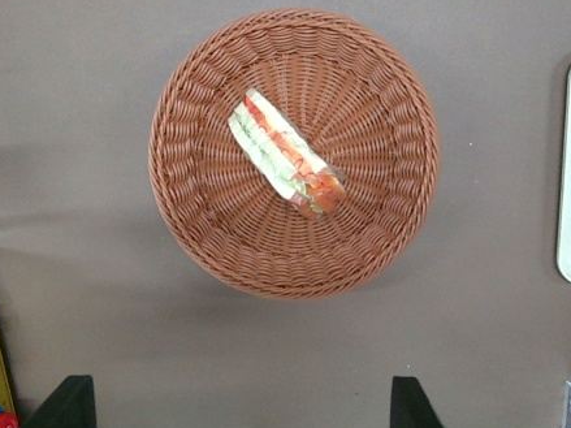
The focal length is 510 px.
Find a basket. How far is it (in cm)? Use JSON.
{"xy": [340, 82], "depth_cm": 53.3}
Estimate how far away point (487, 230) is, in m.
0.580
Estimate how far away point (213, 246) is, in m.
0.553
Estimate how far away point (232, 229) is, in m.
0.572
